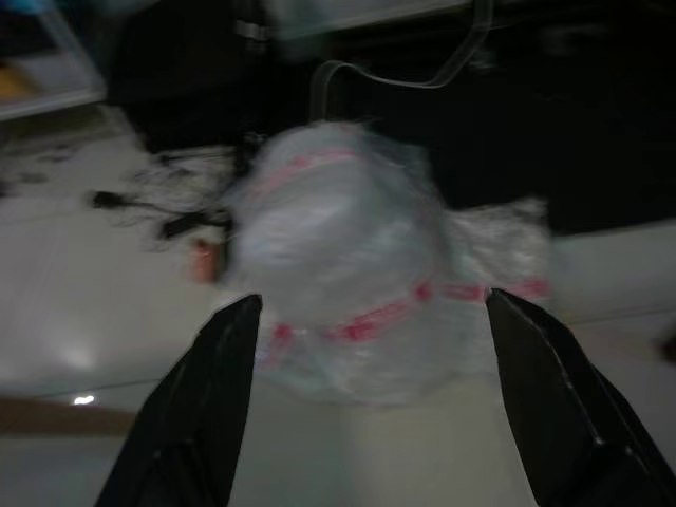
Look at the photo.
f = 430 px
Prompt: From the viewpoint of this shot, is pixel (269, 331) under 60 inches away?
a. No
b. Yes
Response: b

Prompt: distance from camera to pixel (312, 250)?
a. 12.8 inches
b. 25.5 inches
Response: b

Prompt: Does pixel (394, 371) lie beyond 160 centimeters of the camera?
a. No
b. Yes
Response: a

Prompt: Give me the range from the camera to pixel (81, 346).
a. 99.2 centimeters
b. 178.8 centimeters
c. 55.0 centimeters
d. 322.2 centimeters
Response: a

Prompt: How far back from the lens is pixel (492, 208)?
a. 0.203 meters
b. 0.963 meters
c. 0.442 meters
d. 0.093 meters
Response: b

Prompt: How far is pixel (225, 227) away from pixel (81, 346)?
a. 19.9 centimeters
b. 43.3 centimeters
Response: b

